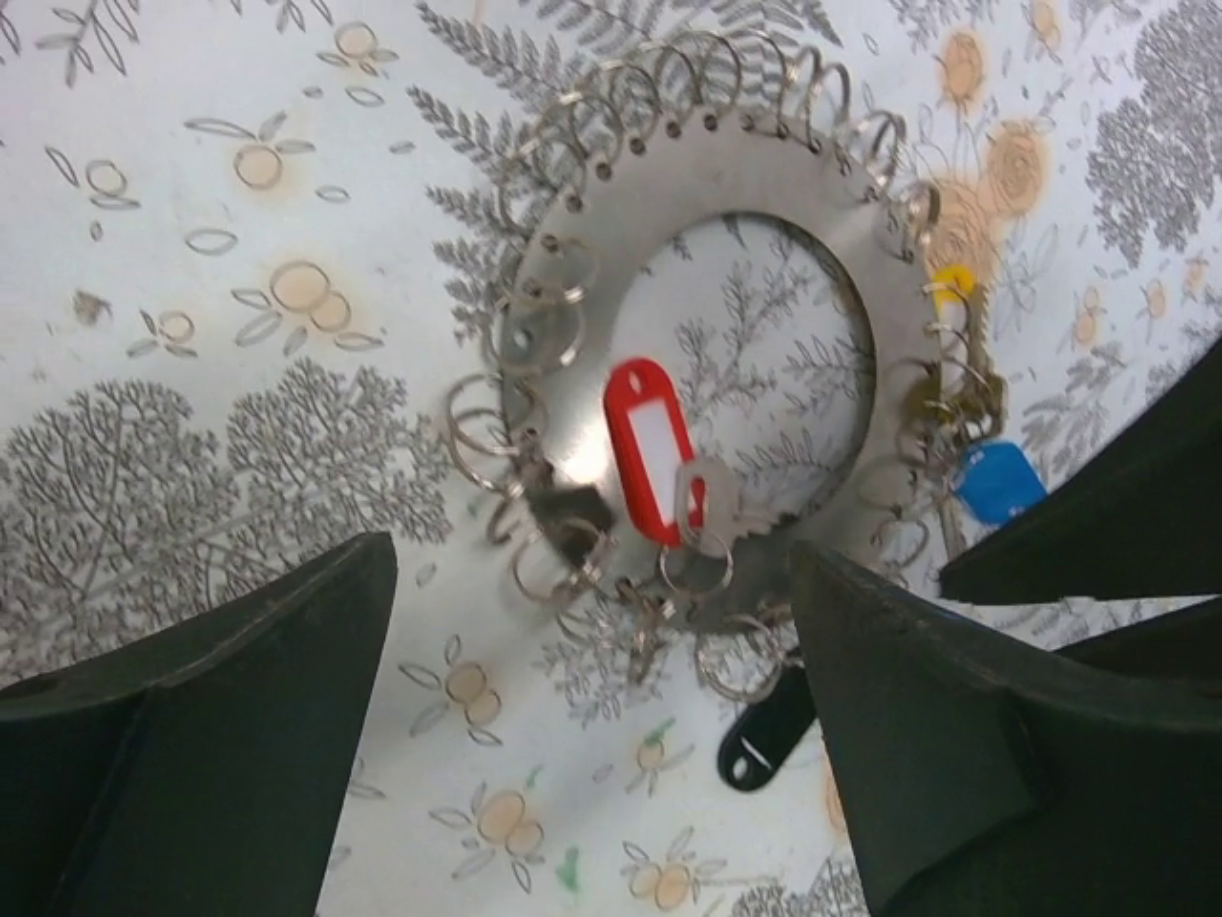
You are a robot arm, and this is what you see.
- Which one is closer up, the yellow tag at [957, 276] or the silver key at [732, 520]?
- The silver key is closest.
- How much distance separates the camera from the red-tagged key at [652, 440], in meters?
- Close to 0.188 m.
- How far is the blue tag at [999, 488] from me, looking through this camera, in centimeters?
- Roughly 23.8 cm.
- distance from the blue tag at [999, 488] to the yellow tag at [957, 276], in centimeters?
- Looks like 6.9 cm.
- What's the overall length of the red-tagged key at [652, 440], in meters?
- I make the red-tagged key at [652, 440] about 0.048 m.
